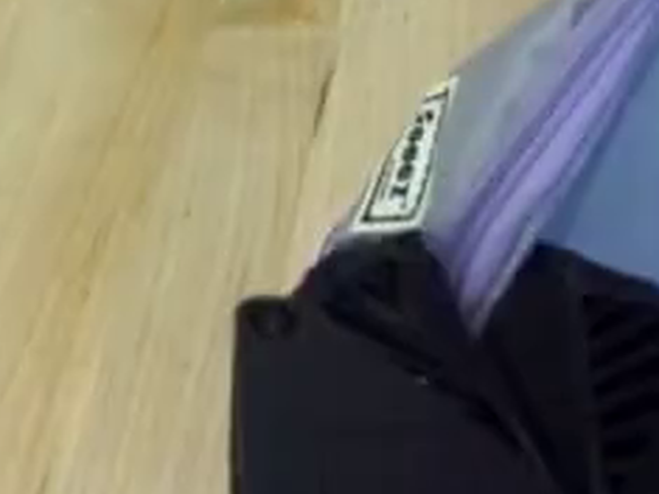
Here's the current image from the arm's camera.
Prompt: How much distance separates the camera from the spot at pixel (x=208, y=175)? Spell it out.
Response: Three hundred eighteen millimetres

Prompt: What's the camera's distance to the zipper seen at (x=646, y=32)? Spell it out.
Response: Two hundred two millimetres

Prompt: Checking: how far is the spot at pixel (x=234, y=181) from my camera right now? Spell it out.
Response: Three hundred sixteen millimetres

Prompt: Quick one: the spot at pixel (x=32, y=326) nearer the lens than the spot at pixel (x=49, y=119)?
Response: Yes

